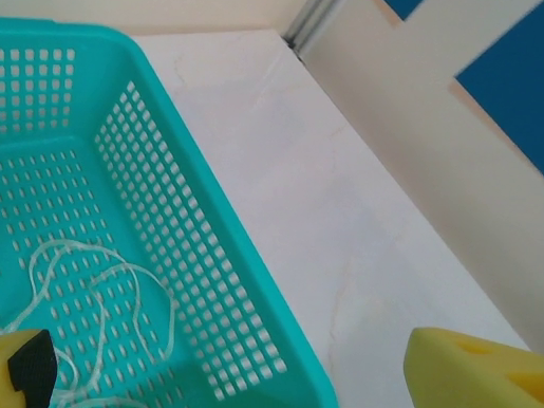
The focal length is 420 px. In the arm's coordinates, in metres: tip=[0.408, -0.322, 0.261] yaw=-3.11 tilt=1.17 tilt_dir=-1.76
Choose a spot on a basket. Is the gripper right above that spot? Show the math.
Basket: pixel (169, 248)
Where the gripper would land: below the picture
Error right in the picture ≈ 0.041 m
Error up in the picture ≈ 0.141 m
Picture right, in the arm's axes = (cos(yaw), sin(yaw)) = (cos(-3.11), sin(-3.11)) = (-1.000, -0.032)
Picture up, in the arm's axes = (-sin(yaw), cos(yaw)) = (0.032, -1.000)
Move = error right × picture right + error up × picture up = 0.041 × (-1.000, -0.032) + 0.141 × (0.032, -1.000) = (-0.036, -0.142) m
Target = tip + move = (0.408, -0.322) + (-0.036, -0.142) = (0.372, -0.464) m
Distance to move = √((-0.036)² + (-0.142)²) = 0.146 m
Lined up (within 0.02 m)? 0.146 ≥ 0.02, so no
